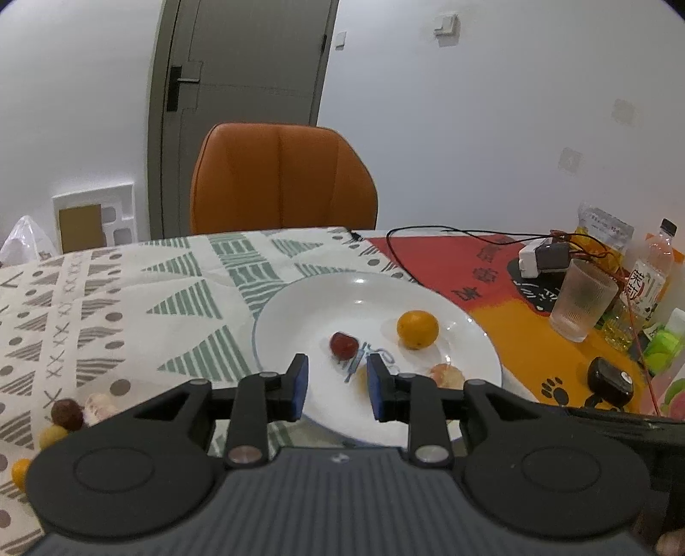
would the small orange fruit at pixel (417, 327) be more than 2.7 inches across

No

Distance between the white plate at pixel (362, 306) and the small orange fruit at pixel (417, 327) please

Best guess: 2.6 inches.

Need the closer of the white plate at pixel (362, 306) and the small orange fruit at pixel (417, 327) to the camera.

The closer one is the small orange fruit.

